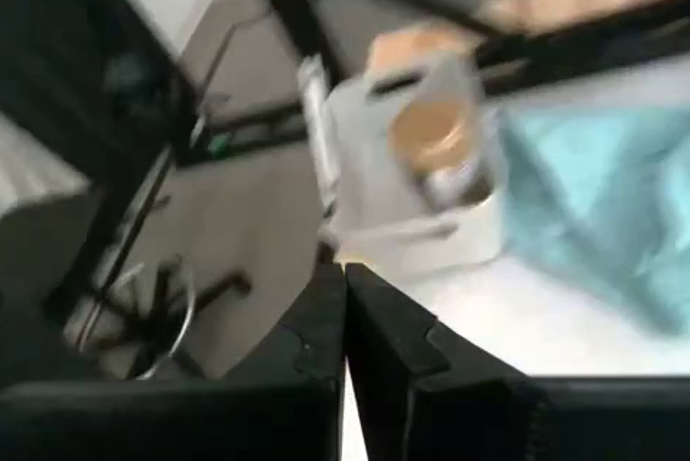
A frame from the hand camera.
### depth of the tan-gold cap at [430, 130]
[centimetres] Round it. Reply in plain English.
In this image, the depth of the tan-gold cap at [430, 130] is roughly 32 centimetres.

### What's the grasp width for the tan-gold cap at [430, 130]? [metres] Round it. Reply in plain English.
The tan-gold cap at [430, 130] measures 0.06 metres across.

